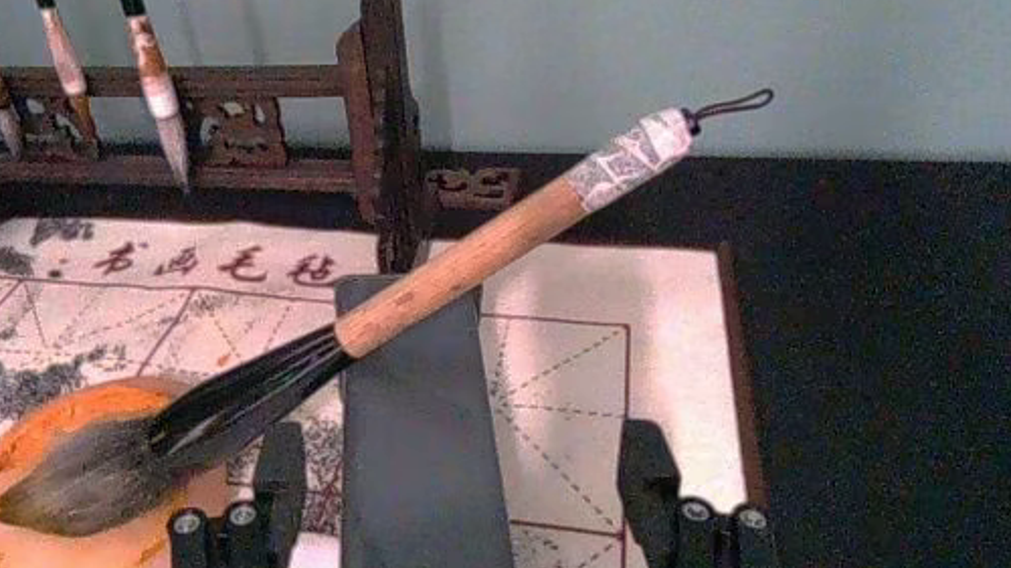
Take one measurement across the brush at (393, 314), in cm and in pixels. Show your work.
Physical size ≈ 23.1 cm
Endpoints: (13, 524), (686, 154)
Size in the image = √((686 − 13)² + (524 − 154)²) = 768 px
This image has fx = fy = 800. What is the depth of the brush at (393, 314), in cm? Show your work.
Distance from the camera = focal length × physical size ÷ size in the image = 800 × 23.1 ÷ 768 = 24.1 cm
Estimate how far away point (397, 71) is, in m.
0.32
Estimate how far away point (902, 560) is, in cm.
24.7
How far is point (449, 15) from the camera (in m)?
0.44
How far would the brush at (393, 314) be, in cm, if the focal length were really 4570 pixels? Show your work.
Distance from the camera = focal length × physical size ÷ size in the image = 4570 × 23.1 ÷ 768 = 137.5 cm
